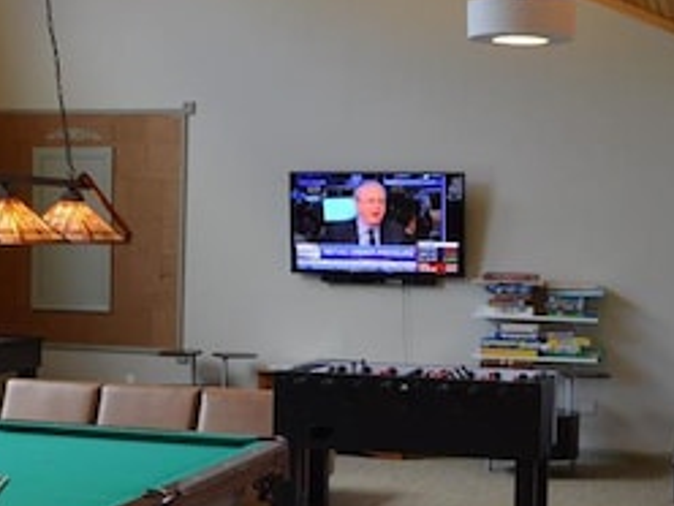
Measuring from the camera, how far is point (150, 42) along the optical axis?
1050 centimetres

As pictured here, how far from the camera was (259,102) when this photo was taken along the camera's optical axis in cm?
1030

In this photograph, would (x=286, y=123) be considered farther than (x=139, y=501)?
Yes

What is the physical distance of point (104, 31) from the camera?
417 inches

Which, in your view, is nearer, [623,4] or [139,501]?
[139,501]

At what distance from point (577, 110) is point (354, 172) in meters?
1.61

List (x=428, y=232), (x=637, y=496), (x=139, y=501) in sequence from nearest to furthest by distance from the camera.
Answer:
(x=139, y=501) → (x=637, y=496) → (x=428, y=232)

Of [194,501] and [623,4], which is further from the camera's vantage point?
[623,4]

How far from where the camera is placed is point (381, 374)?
705 cm

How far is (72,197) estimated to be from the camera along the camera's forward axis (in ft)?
17.4

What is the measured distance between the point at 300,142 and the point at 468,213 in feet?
4.43

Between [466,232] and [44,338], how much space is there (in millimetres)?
3398

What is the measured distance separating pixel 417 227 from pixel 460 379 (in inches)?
121

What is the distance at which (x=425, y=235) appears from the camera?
9866mm

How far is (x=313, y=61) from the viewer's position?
33.4ft

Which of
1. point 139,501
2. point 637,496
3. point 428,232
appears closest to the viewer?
point 139,501

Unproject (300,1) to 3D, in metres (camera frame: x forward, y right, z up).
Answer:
(10.19, -0.27, 1.83)

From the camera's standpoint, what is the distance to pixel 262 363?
10.3 meters

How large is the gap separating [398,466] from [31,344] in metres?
2.79

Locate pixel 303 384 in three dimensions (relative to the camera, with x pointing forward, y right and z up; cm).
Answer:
(700, -17, -67)

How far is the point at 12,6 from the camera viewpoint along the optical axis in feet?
35.6

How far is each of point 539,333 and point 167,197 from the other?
2.99 m

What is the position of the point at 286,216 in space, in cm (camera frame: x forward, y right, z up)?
(1025, -37, 27)
